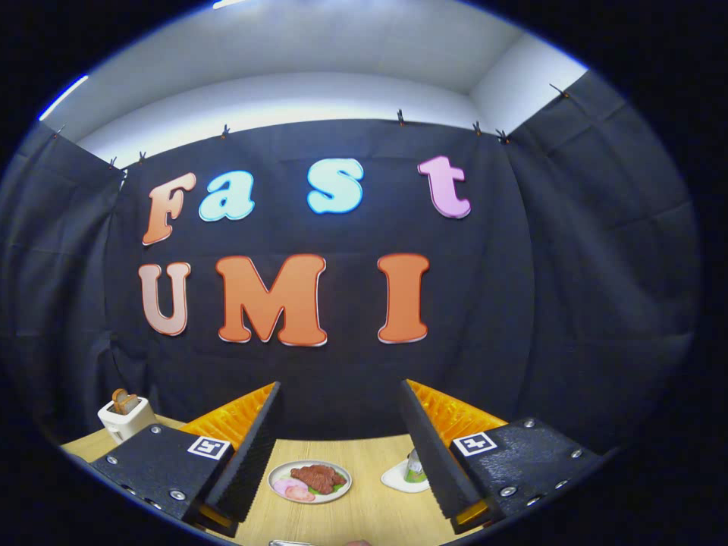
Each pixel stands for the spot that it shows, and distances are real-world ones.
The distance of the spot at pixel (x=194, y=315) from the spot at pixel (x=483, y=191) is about 1.137 m.
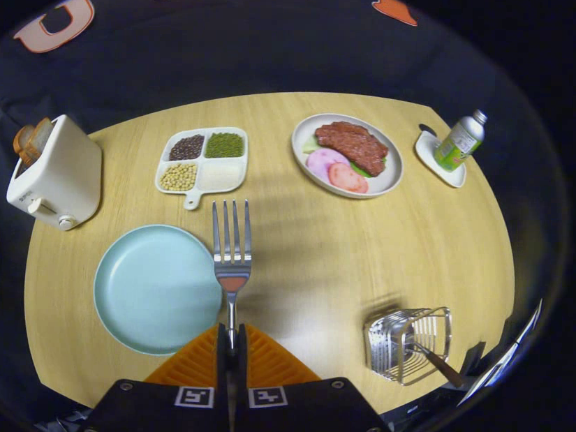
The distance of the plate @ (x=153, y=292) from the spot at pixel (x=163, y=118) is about 0.459 m.
